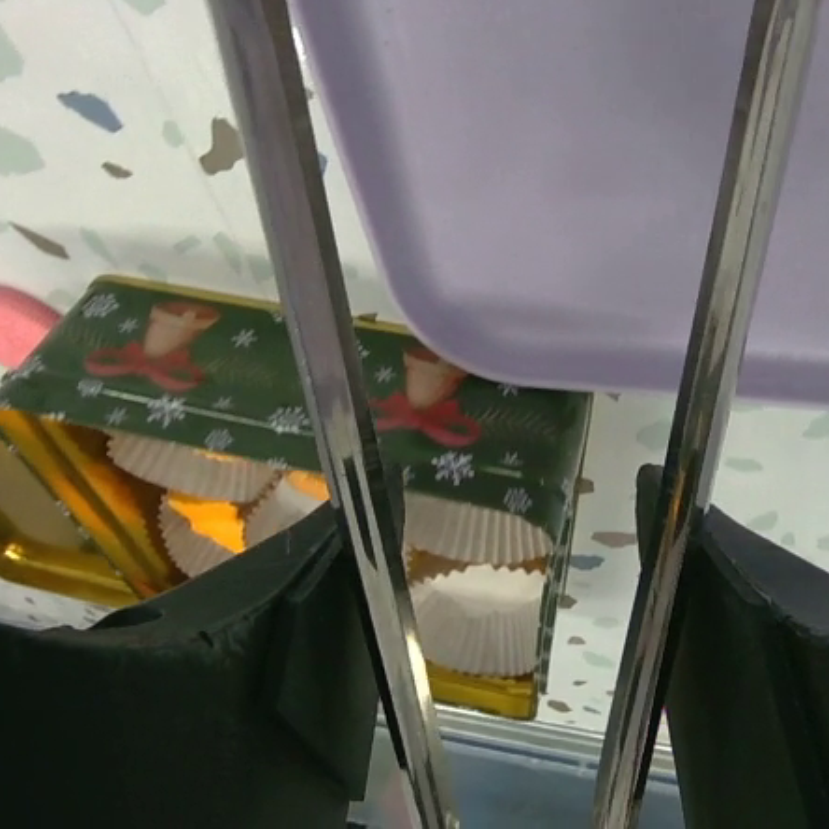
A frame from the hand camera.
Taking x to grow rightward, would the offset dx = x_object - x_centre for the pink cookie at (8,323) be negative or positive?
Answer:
Negative
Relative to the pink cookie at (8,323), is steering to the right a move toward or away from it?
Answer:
Away from
